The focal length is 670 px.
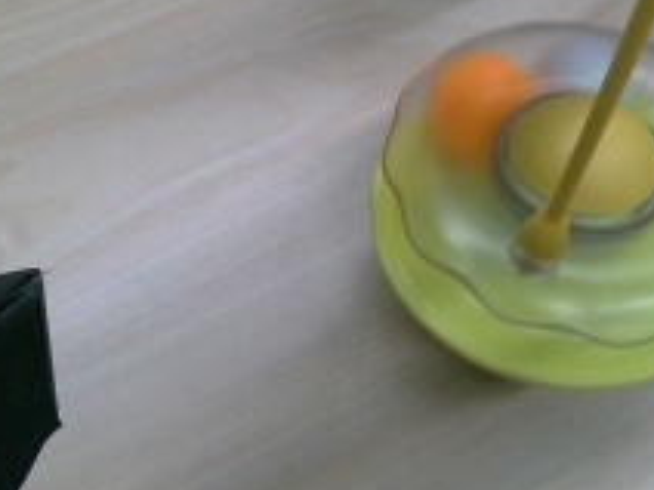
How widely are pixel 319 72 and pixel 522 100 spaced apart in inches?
3.42

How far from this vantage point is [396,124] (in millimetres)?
157

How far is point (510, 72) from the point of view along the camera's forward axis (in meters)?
0.156

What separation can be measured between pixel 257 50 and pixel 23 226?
9.4cm

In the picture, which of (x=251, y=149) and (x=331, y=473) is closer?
(x=331, y=473)

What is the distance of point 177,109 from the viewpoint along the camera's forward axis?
0.215 metres

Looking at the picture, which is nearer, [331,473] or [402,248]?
[402,248]

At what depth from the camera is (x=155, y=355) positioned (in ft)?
0.604

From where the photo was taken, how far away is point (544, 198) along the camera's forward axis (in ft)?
0.451

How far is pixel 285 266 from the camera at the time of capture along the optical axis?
19.5 cm

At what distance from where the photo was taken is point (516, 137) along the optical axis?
146 mm

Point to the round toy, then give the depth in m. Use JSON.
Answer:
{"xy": [578, 208], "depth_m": 0.135}

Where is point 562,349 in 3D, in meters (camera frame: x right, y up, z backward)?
(0.048, -0.021, -0.136)

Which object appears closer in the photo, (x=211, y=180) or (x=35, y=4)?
(x=211, y=180)

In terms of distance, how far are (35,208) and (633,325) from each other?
166 millimetres

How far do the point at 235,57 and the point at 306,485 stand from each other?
137 mm

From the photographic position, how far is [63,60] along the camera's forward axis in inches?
8.73

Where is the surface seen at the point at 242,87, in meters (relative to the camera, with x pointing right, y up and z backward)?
(-0.028, 0.051, -0.219)
